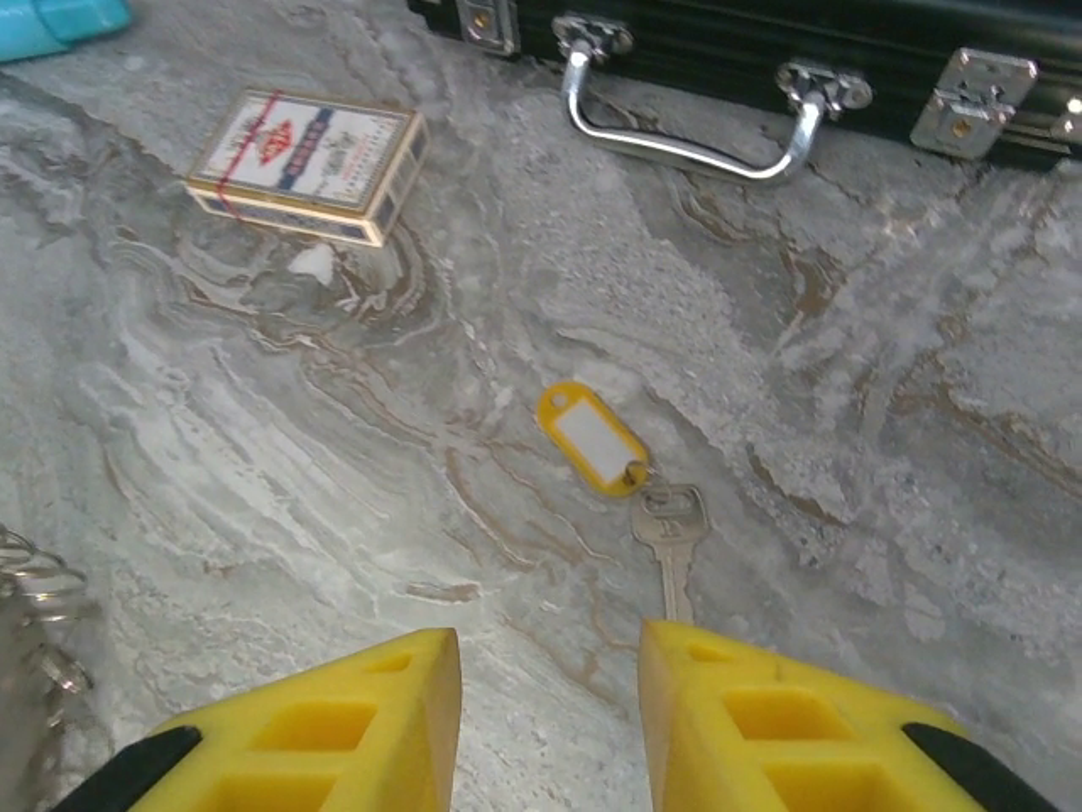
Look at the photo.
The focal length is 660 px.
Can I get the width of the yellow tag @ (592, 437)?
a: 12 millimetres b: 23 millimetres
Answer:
b
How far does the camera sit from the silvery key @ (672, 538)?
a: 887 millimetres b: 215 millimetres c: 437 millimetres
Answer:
b
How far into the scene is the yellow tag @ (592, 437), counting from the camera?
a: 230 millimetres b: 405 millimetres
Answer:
a
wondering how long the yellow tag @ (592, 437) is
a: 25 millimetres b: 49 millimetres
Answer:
b
